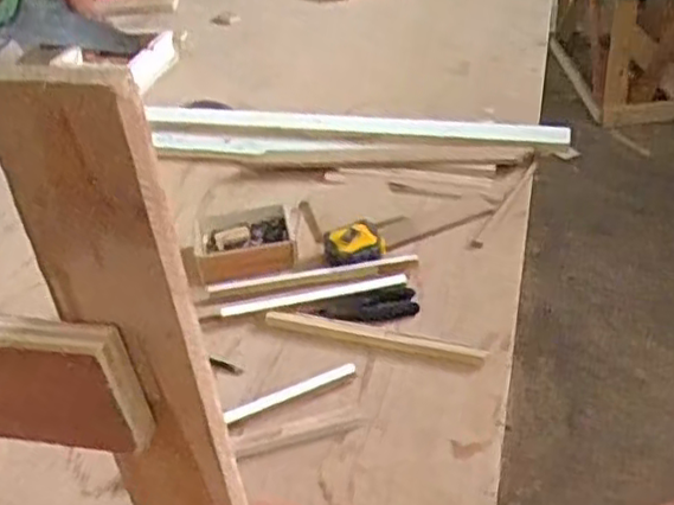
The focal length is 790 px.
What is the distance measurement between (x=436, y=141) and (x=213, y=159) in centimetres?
38.6

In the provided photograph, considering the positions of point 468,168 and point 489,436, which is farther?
point 468,168

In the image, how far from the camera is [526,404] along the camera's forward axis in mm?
1777

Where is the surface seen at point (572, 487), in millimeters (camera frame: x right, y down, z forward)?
(520, 519, 1732)

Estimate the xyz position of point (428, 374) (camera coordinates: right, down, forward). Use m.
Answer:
(0.108, 0.143, 0.928)

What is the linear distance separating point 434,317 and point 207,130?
639 mm

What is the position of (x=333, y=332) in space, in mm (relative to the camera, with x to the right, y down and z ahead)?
(-4, 100, 989)

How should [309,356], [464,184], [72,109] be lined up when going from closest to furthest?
[72,109]
[309,356]
[464,184]

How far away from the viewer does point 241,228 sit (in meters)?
1.16

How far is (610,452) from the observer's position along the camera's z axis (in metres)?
1.74

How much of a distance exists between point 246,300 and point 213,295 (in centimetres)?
5.2

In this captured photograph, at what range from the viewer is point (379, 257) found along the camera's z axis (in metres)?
1.09

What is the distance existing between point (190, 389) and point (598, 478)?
5.416 ft

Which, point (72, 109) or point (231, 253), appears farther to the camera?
point (231, 253)

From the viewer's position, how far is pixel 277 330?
1.01m

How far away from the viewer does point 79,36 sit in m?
1.78

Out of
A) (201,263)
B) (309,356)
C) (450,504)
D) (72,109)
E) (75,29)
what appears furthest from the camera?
(75,29)

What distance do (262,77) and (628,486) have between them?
124.8cm

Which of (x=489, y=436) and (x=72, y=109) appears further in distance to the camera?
(x=489, y=436)

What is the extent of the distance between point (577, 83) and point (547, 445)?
1400 millimetres

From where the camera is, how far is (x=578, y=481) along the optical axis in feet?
5.69

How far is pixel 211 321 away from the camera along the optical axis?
103.3cm

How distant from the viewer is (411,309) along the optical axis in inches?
39.77
